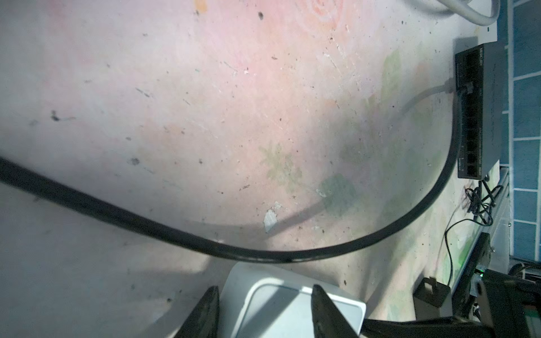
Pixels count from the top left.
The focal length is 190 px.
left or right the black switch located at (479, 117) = right
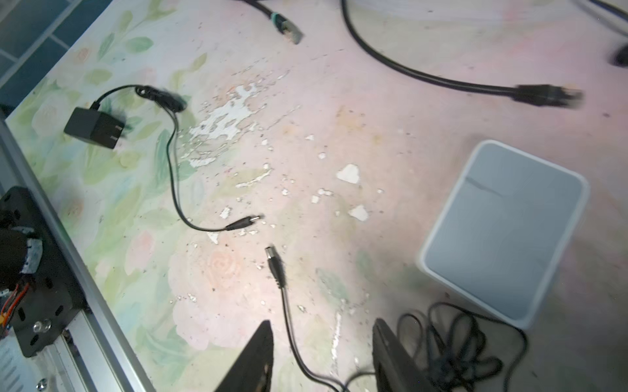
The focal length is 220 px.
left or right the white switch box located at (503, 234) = right
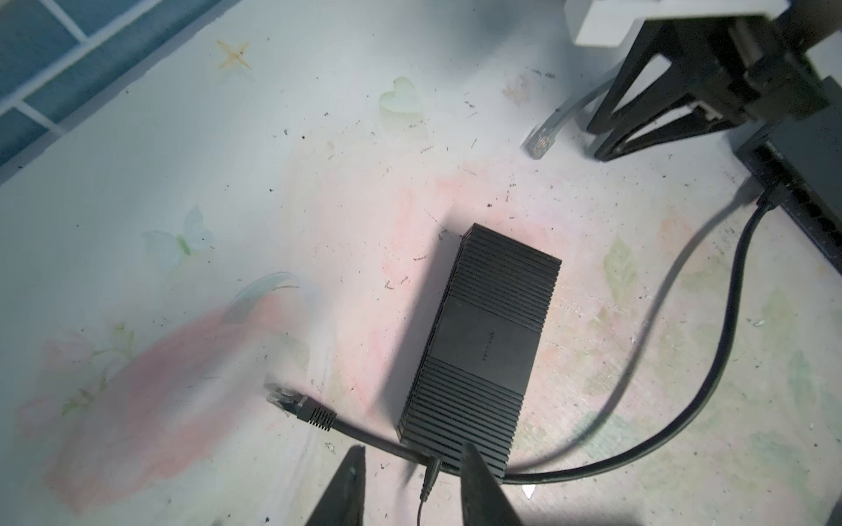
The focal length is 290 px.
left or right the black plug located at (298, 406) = left
